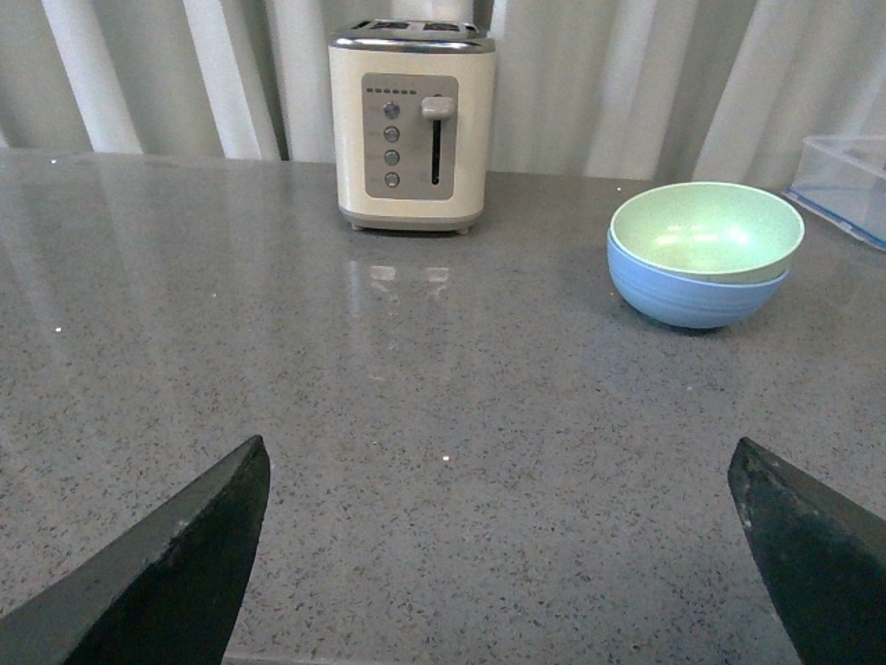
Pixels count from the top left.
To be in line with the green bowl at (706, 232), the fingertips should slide 0.214 m right.
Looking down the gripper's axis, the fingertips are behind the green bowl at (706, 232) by 0.369 m.
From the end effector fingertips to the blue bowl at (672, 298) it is 0.326 m.
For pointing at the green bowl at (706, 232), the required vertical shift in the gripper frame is down.
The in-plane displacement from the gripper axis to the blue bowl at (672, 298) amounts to 0.152 m right and 0.098 m down.
